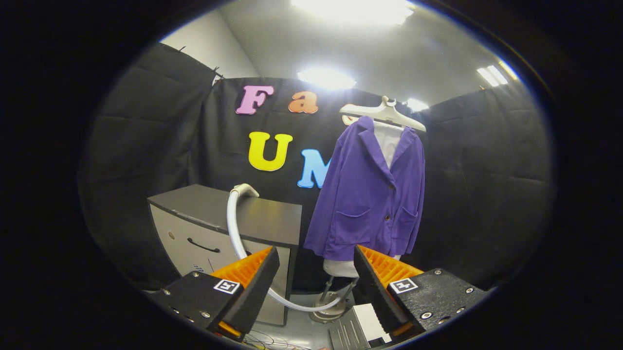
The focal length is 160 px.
- I need to know which of the spot at [316, 184] and the hanging purple jacket at [369, 195] is farther from the camera.
- The spot at [316, 184]
- Depth estimate for the grey cabinet at [214, 209], please. [mm]
- Approximately 426 millimeters
- How far is the spot at [403, 282] away from the grey cabinet at [214, 209]? [mm]
- Approximately 520 millimeters
- Can you measure the spot at [331, 76] to the hanging purple jacket at [369, 195]? [mm]
- Approximately 3289 millimeters
- Straight-line distance, the spot at [316, 184] to the spot at [259, 105]? [mm]
- Approximately 832 millimeters
